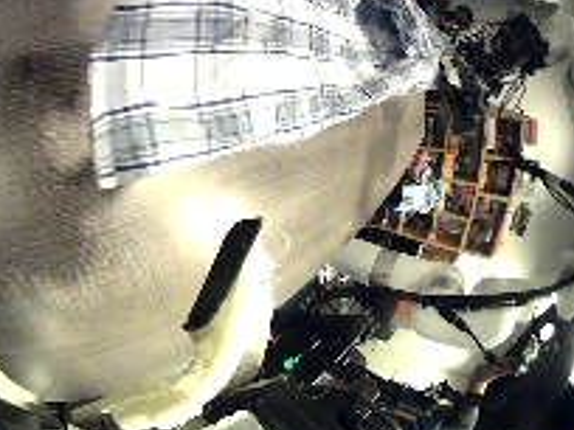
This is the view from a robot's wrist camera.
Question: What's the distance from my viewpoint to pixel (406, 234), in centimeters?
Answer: I'd estimate 245.3 cm.

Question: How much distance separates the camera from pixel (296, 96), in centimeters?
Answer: Roughly 16.1 cm.

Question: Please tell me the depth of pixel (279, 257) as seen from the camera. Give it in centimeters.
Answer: It's roughly 25.2 cm from the lens.

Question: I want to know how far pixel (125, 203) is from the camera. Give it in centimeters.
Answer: Estimated at 11.5 cm.

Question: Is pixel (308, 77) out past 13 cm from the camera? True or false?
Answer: True.

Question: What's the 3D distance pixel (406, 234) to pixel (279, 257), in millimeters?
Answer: Roughly 2638 mm.

